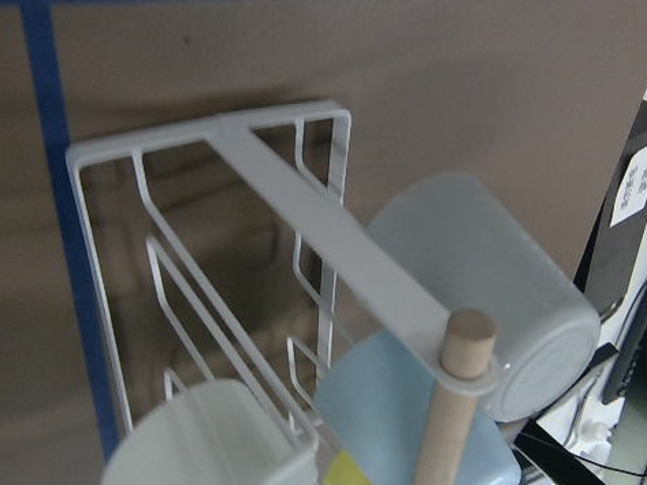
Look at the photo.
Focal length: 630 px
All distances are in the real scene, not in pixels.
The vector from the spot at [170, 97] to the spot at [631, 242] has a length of 54.4 centimeters.
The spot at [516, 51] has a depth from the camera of 36.6 centimeters.
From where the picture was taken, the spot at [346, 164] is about 34.3 centimeters away.
